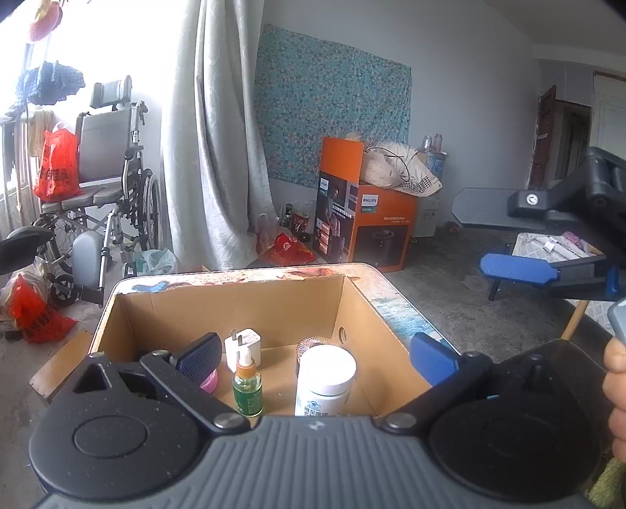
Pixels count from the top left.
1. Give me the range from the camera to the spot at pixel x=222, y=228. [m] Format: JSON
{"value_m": 1.324}
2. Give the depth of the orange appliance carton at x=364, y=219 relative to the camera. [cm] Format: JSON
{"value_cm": 153.0}
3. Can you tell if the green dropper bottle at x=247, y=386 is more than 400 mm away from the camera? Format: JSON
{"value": false}
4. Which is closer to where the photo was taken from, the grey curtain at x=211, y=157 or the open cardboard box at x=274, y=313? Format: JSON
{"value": "open cardboard box"}
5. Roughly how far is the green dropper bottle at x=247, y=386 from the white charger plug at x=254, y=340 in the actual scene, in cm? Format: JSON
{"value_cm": 8.4}
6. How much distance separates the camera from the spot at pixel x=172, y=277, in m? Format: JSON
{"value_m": 0.575}
